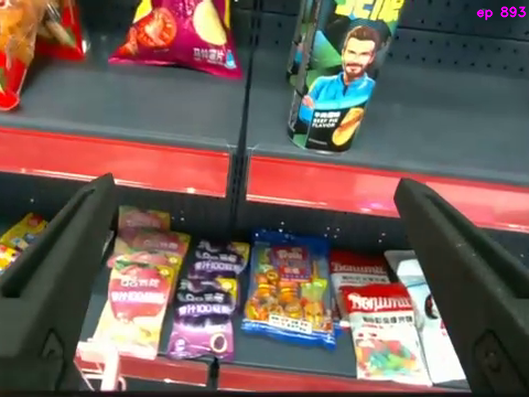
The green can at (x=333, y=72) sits 29 centimeters from the camera.
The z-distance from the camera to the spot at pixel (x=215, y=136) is 33 centimeters.
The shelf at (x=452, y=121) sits 42 centimeters from the camera.
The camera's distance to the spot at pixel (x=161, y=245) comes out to 72 centimeters.
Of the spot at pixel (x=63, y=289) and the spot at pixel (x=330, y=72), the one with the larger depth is the spot at pixel (x=330, y=72).
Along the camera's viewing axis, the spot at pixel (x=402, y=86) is 49 centimeters out.
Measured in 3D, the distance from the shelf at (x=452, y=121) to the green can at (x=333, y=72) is 20 centimeters.
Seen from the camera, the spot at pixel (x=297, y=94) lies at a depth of 32 centimeters.
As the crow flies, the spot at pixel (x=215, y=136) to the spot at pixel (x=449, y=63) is 43 centimeters.
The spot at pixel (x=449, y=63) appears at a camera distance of 57 centimeters.
